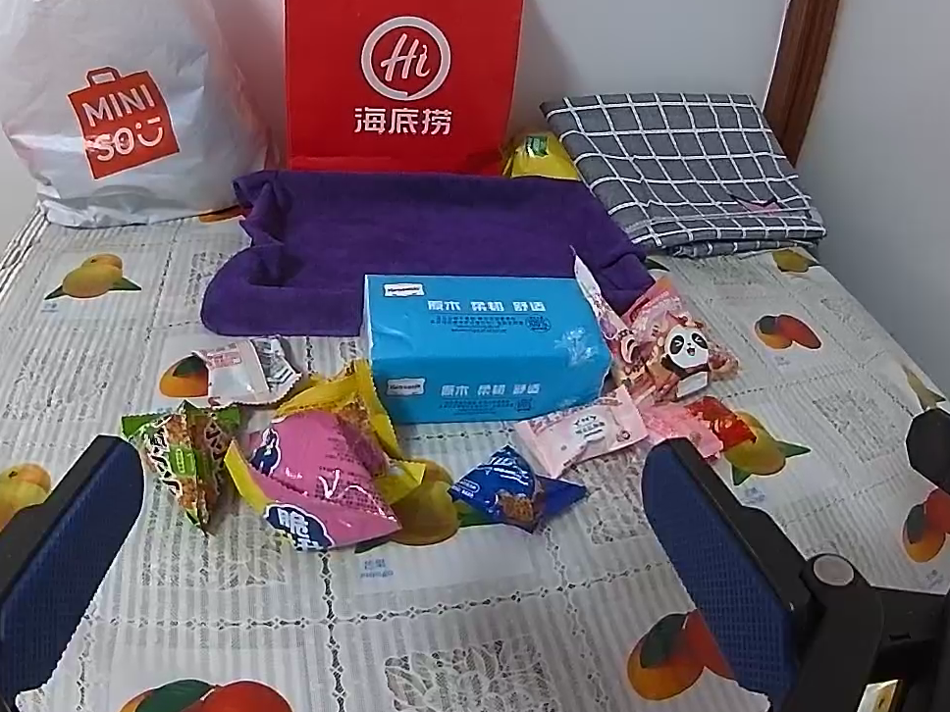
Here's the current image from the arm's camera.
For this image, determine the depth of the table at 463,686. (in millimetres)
Roughly 235mm.
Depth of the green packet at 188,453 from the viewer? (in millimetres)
Roughly 295mm.
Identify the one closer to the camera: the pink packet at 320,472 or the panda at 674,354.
The pink packet.
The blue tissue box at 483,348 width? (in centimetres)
Roughly 9.8cm.
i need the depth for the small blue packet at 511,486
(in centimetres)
Roughly 32.1cm.
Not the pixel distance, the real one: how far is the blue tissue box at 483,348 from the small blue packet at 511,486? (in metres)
Roughly 0.085m.
